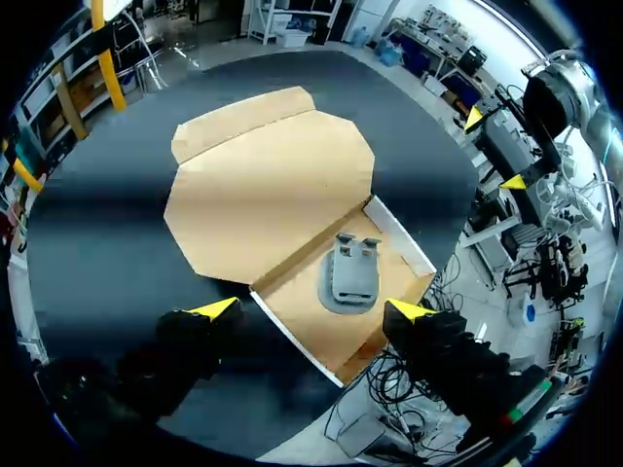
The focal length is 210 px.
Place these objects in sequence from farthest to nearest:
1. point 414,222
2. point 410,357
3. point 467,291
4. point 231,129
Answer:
point 467,291 → point 414,222 → point 231,129 → point 410,357

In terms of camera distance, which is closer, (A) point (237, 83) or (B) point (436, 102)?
(A) point (237, 83)

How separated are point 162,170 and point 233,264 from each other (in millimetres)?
209

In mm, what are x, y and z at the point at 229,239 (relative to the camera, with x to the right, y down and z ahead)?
(-77, 11, 178)

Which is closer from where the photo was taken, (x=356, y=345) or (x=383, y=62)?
(x=356, y=345)

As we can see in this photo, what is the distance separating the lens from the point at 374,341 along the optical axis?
22.0 cm

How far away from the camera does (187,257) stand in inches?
6.06

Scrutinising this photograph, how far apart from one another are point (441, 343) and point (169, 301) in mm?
258

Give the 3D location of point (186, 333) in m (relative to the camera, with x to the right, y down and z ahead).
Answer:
(-0.046, 0.038, 0.057)

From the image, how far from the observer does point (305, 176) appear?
0.736 ft

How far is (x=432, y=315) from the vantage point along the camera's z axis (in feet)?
0.23

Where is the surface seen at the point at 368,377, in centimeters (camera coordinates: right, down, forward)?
(26.4, 71.7, 76.8)

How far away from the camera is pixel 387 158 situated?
360mm

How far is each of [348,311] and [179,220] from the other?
0.21 meters

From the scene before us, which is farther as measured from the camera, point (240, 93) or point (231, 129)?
point (240, 93)

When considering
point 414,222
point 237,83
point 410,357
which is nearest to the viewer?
point 410,357

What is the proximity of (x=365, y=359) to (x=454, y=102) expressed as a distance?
4.37 meters

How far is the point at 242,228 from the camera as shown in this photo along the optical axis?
18.7cm

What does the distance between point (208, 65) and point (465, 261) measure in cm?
197.4

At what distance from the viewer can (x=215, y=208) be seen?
176mm

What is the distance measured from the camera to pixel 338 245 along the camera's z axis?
24.5 cm

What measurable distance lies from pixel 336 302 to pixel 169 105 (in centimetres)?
47.5

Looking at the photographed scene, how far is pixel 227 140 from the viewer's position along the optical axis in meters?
0.19
